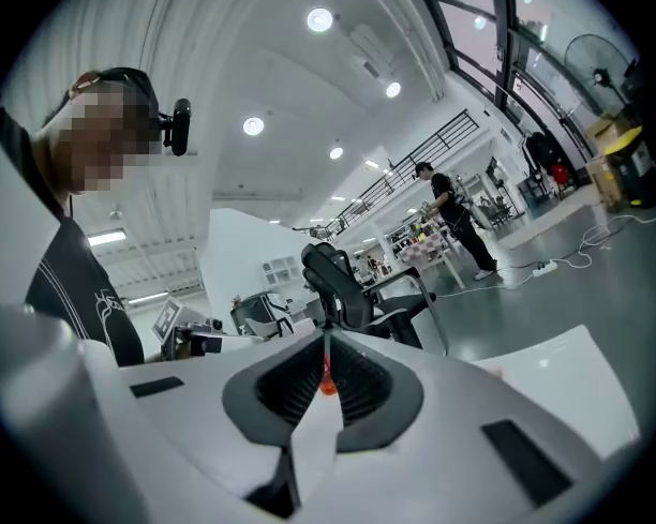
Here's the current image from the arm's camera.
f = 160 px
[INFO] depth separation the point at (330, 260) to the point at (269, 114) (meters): 2.52
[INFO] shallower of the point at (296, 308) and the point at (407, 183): point at (296, 308)
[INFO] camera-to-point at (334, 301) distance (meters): 1.57
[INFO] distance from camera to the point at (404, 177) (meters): 4.93
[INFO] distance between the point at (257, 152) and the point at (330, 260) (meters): 5.49
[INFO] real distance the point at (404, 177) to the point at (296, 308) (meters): 5.41
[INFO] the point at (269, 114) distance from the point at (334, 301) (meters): 5.05
